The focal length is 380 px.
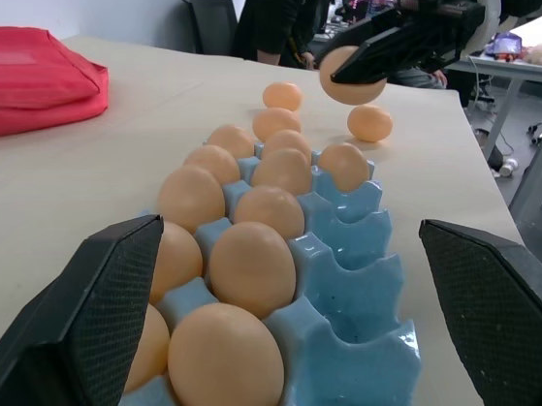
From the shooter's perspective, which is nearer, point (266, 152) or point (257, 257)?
point (257, 257)

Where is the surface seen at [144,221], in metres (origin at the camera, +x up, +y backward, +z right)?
(-0.004, -0.091, -0.030)

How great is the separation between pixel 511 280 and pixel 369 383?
82 millimetres

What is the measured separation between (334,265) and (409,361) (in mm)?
53

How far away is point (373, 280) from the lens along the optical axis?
0.543ft

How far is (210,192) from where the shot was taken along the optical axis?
192 mm

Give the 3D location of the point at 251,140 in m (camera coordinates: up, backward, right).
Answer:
(0.043, -0.264, -0.014)

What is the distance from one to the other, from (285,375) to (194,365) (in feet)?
0.109

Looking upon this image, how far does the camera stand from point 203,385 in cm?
10.7

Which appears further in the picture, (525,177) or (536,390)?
(525,177)

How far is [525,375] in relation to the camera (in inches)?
2.48

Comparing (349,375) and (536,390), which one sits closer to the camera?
(536,390)

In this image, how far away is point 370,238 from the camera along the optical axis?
197 millimetres

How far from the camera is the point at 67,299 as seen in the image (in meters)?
0.060

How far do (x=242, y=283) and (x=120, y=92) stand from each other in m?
0.424

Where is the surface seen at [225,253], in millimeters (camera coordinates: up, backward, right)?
(-20, -148, -18)

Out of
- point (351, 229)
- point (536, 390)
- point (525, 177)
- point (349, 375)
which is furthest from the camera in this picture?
point (525, 177)

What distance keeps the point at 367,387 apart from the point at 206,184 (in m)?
0.116

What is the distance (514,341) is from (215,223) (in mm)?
133

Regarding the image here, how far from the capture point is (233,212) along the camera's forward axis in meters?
0.198

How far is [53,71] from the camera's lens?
1.254ft

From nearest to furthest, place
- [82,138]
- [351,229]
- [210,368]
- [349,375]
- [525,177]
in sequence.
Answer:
1. [210,368]
2. [349,375]
3. [351,229]
4. [82,138]
5. [525,177]

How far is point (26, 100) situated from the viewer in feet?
1.109
